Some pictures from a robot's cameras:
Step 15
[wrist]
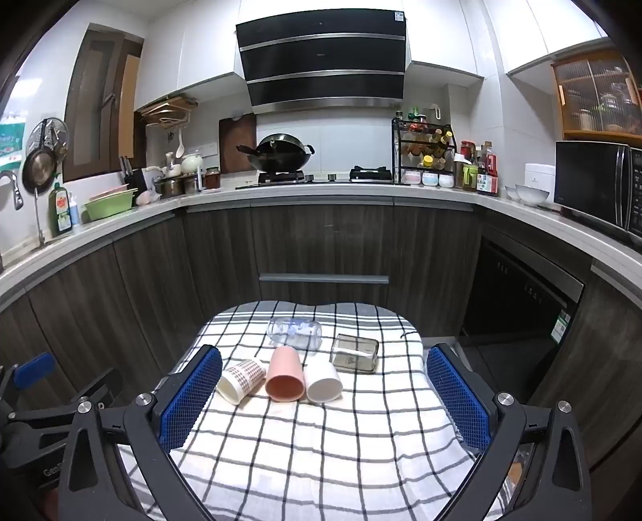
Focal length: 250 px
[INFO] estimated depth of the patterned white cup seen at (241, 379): 411 millimeters.
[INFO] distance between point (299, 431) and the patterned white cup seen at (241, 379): 143 millimeters.
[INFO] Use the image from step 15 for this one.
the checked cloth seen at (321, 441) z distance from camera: 344 millimeters.
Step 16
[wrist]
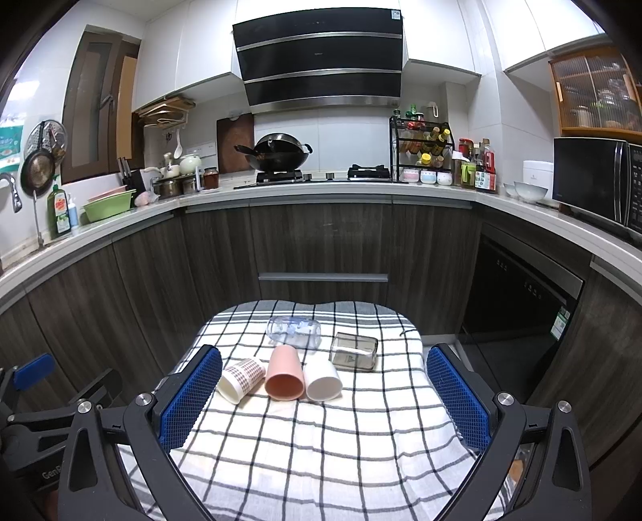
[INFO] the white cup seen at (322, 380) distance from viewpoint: 408 millimeters.
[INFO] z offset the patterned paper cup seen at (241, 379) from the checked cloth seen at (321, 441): 68 millimeters.
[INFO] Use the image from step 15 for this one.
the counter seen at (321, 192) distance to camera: 925 millimeters.
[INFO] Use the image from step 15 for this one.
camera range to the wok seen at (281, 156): 1061 millimeters.
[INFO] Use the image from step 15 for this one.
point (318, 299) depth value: 1140 millimeters.
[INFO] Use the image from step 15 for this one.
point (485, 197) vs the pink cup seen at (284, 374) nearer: The pink cup seen at (284, 374).
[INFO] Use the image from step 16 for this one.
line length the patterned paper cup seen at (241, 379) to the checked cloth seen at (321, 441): 184 millimeters.
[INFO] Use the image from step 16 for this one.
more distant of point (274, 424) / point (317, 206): Point (317, 206).
